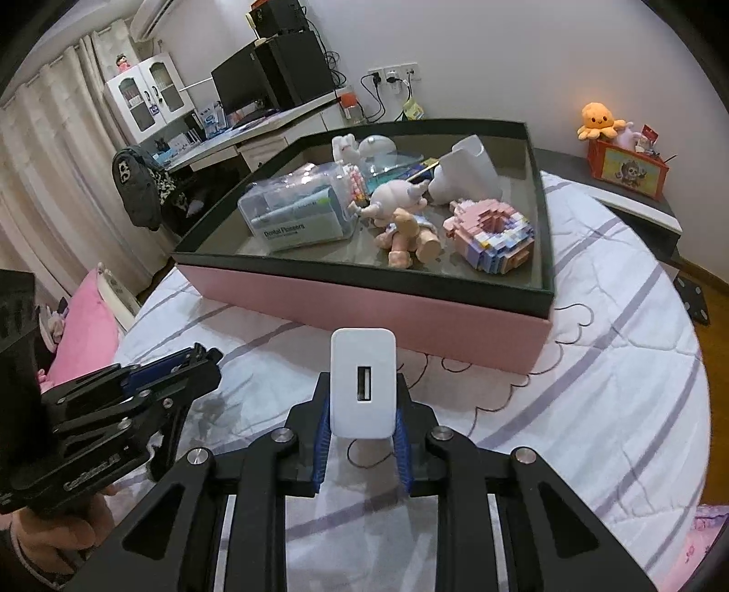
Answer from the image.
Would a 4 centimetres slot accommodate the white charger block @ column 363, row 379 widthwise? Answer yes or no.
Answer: yes
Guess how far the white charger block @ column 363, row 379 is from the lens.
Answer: 9.7 centimetres
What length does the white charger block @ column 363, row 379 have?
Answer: 3.9 centimetres
